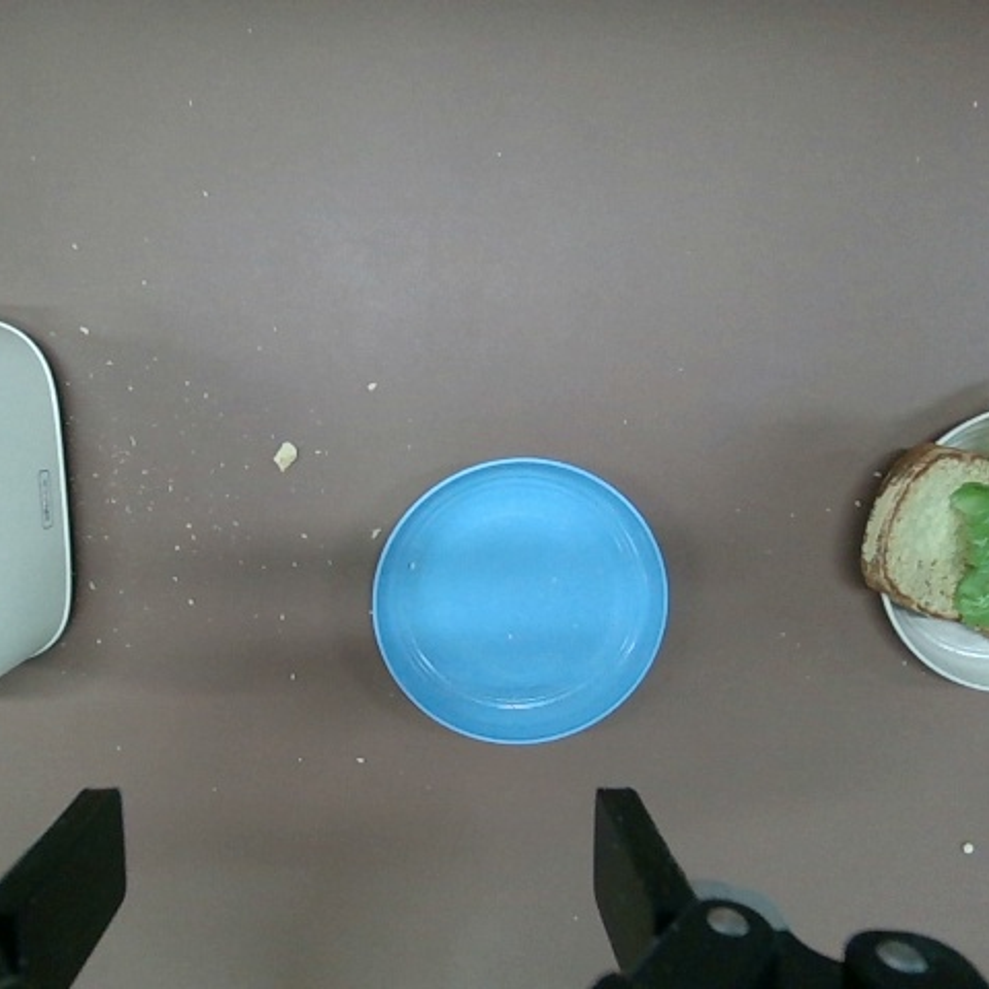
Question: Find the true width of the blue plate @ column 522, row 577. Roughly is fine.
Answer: 20cm

